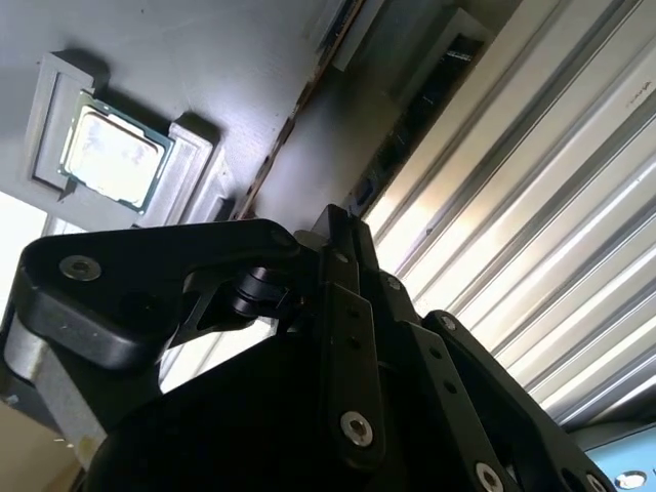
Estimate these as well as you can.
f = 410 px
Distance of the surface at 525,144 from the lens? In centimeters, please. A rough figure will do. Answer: 18 centimeters
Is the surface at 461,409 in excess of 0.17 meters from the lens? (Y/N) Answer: N
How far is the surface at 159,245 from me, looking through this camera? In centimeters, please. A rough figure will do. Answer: 8 centimeters
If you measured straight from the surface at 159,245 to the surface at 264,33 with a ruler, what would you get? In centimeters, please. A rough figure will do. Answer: 10 centimeters
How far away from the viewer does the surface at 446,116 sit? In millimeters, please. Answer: 169 millimeters
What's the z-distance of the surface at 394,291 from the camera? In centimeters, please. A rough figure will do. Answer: 11 centimeters
